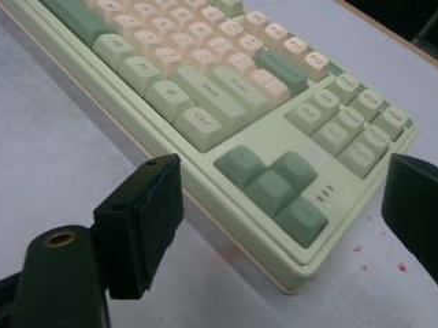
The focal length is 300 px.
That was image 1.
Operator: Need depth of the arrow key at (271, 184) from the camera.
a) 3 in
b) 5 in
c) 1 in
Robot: b
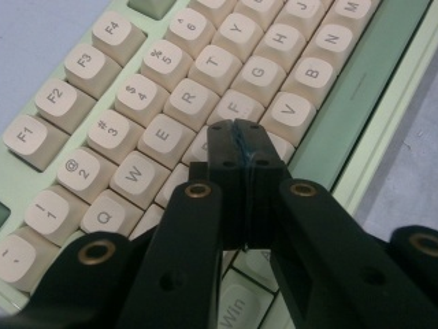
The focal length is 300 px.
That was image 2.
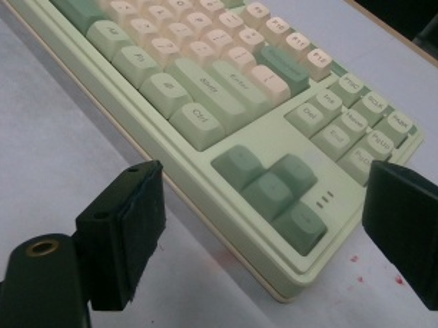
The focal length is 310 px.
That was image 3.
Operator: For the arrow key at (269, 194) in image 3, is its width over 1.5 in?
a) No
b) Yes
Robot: a
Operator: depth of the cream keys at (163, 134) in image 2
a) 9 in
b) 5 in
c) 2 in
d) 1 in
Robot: b
